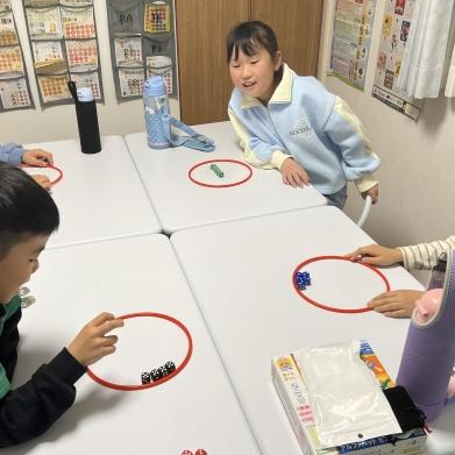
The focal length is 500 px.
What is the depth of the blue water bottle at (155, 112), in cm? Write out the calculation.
Opposite edges: (153, 76), (160, 148)
Physical size ≈ 27.1 cm
Size in the image = √((160 - 153)² + (148 - 76)²) = 72 px
Distance from the camera = focal length × physical size / size in the image = 500 × 27.1 / 72 = 188.2 cm
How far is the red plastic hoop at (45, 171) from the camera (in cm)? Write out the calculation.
Opposite edges: (25, 166), (58, 183)
Physical size ≈ 13.1 cm
Size in the image = √((58 - 25)² + (183 - 166)²) = 37 px
Distance from the camera = focal length × physical size / size in the image = 500 × 13.1 / 37 = 177.0 cm
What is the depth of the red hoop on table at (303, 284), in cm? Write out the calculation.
Opposite edges: (291, 283), (390, 283)
Physical size ≈ 22.0 cm
Size in the image = 390 - 291 = 99 px
Distance from the camera = focal length × physical size / size in the image = 500 × 22.0 / 99 = 111.1 cm
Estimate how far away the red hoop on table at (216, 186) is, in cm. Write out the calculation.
Opposite edges: (187, 173), (253, 173)
Physical size ≈ 22.2 cm
Size in the image = 253 - 187 = 66 px
Distance from the camera = focal length × physical size / size in the image = 500 × 22.2 / 66 = 168.2 cm
